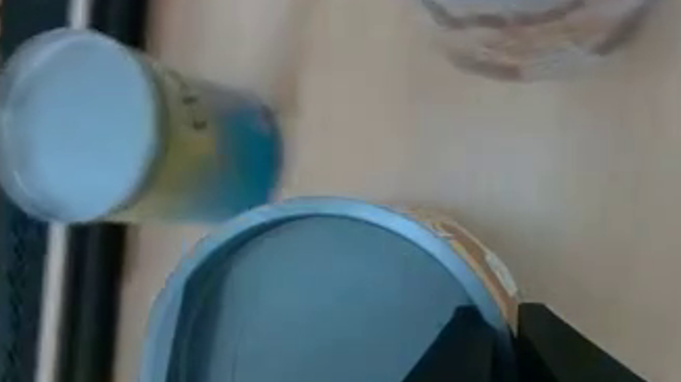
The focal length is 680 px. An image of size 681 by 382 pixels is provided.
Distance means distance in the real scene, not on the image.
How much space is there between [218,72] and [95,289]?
0.391ft

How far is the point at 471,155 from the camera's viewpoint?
0.957 feet

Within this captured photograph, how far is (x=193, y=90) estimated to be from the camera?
28.1 cm

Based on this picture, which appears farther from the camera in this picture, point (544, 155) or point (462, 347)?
point (544, 155)

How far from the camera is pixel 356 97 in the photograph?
31.3 centimetres

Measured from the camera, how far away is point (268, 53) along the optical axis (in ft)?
1.083

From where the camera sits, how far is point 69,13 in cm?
35.2

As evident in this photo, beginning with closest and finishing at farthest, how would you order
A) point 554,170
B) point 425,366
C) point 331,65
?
point 425,366 < point 554,170 < point 331,65

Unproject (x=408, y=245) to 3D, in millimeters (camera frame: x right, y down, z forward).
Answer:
(12, 9, 115)

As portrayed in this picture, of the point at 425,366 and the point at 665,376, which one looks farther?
the point at 665,376

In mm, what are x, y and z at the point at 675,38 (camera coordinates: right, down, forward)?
(137, -63, 263)

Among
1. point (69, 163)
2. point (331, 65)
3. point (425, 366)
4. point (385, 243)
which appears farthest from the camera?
point (331, 65)

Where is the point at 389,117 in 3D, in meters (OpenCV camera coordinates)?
(0.023, -0.033, 0.306)

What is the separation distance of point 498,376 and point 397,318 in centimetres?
2.8

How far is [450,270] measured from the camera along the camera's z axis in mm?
104

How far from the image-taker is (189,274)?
0.121m

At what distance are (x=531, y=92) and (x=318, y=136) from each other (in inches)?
3.90

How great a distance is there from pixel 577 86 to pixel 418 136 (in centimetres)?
7.2

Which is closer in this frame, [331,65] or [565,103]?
[565,103]

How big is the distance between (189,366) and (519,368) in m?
0.063

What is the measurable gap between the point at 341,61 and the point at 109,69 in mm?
106

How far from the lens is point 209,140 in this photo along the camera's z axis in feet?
0.901

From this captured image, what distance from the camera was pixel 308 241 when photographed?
0.122 m
